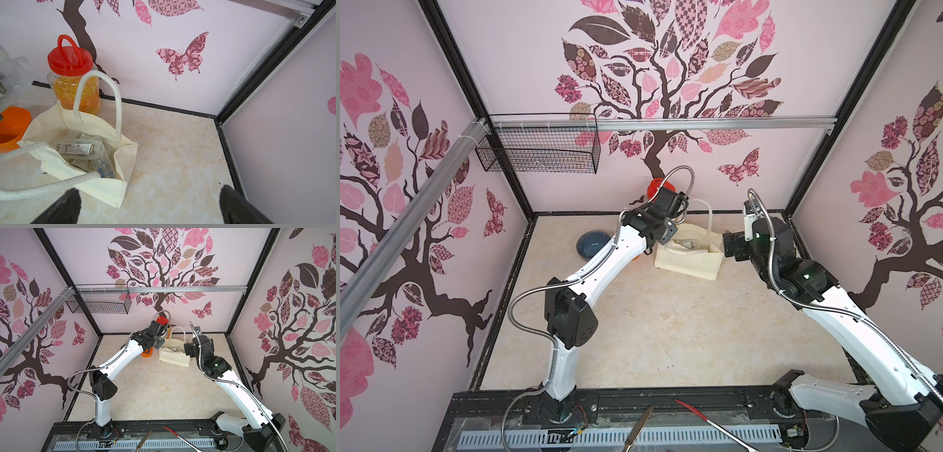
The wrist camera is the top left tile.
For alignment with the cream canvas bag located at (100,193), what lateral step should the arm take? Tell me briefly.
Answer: 124 mm left or so.
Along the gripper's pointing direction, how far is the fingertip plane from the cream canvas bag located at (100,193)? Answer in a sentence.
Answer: That'd be 175 mm.
